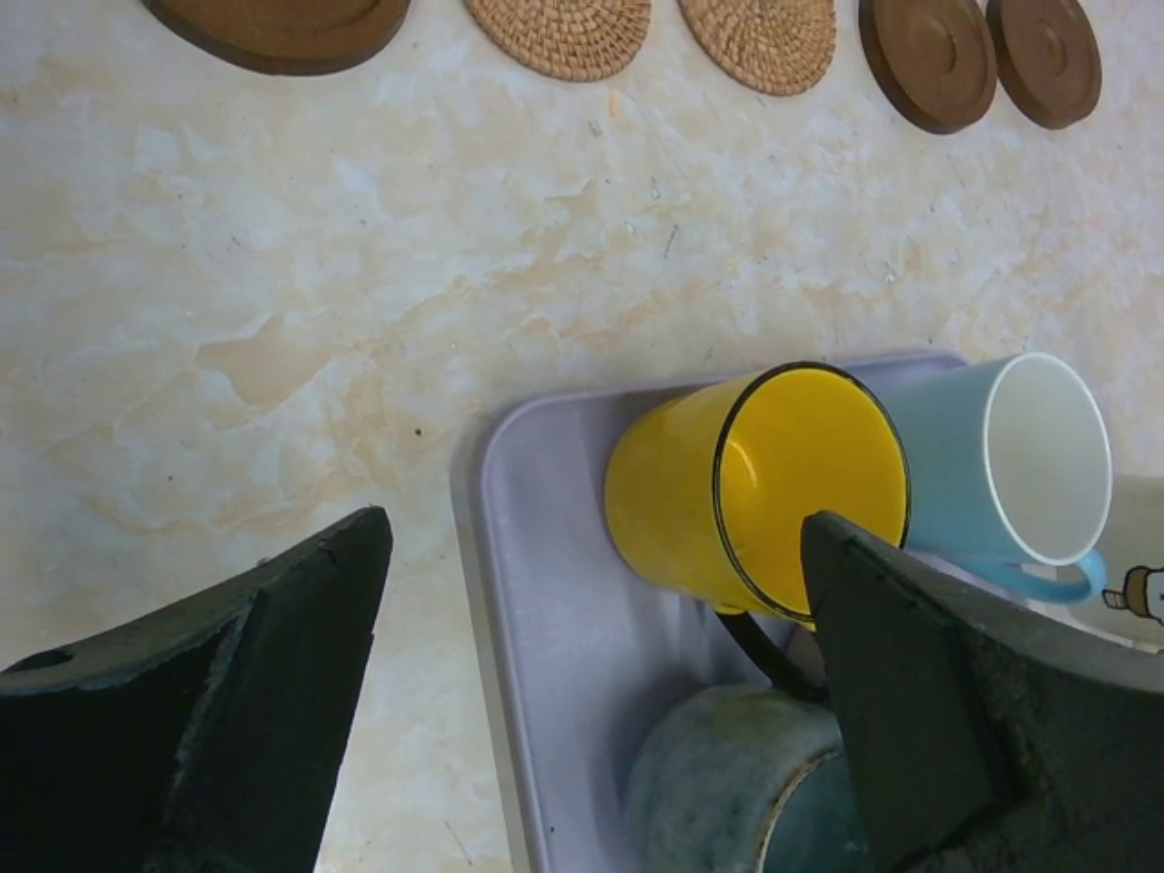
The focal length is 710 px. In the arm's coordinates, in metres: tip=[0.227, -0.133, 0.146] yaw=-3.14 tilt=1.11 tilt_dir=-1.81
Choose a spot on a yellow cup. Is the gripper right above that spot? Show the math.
Yellow cup: at (717, 477)
Where the gripper would land: (444, 548)
Offset right in the picture ~ 0.064 m
Offset up in the picture ~ 0.020 m
Picture right, in the arm's axes = (cos(yaw), sin(yaw)) = (cos(-3.14), sin(-3.14)) = (-1.000, -0.002)
Picture up, in the arm's axes = (-sin(yaw), cos(yaw)) = (0.002, -1.000)
Move = offset right * picture right + offset up * picture up = 0.064 * (-1.000, -0.002) + 0.020 * (0.002, -1.000) = (-0.064, -0.020) m
Goal = tip + move = (0.227, -0.133) + (-0.064, -0.020) = (0.163, -0.153) m
Length of the move = sqrt((-0.064)**2 + (-0.020)**2) = 0.067 m
Lined up (within 0.02 m)? 0.067 >= 0.02, so no
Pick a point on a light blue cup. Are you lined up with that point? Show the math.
Light blue cup: at (1004, 437)
Where the gripper would land: (444, 548)
Offset right in the picture ~ 0.229 m
Offset up in the picture ~ 0.049 m
Picture right, in the arm's axes = (cos(yaw), sin(yaw)) = (cos(-3.14), sin(-3.14)) = (-1.000, -0.002)
Picture up, in the arm's axes = (-sin(yaw), cos(yaw)) = (0.002, -1.000)
Move = offset right * picture right + offset up * picture up = 0.229 * (-1.000, -0.002) + 0.049 * (0.002, -1.000) = (-0.229, -0.049) m
Goal = tip + move = (0.227, -0.133) + (-0.229, -0.049) = (-0.002, -0.182) m
Length of the move = sqrt((-0.229)**2 + (-0.049)**2) = 0.234 m
Lined up (within 0.02 m)? 0.234 >= 0.02, so no
